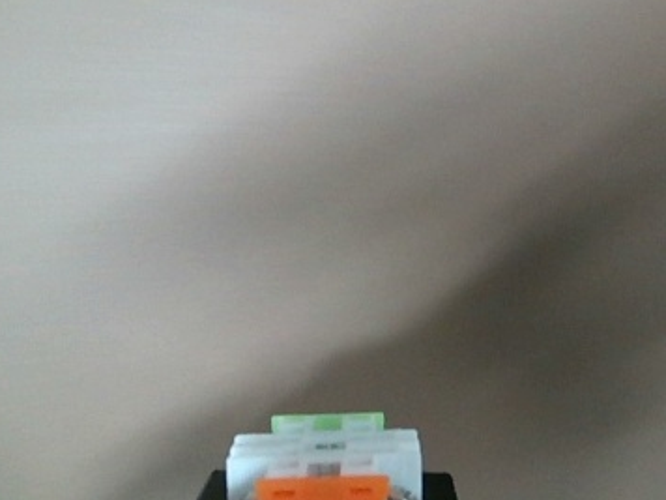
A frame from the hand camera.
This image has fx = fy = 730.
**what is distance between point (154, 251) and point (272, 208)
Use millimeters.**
34 mm

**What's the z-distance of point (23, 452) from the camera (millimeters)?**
207 mm

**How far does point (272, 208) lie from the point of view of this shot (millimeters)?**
200 mm

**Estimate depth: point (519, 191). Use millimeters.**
202 mm

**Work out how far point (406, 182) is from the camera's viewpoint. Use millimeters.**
200 mm

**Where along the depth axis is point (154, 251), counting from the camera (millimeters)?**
200 mm

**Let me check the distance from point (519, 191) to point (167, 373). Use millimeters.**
111 mm

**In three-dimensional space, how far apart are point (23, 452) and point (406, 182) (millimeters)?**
131 mm

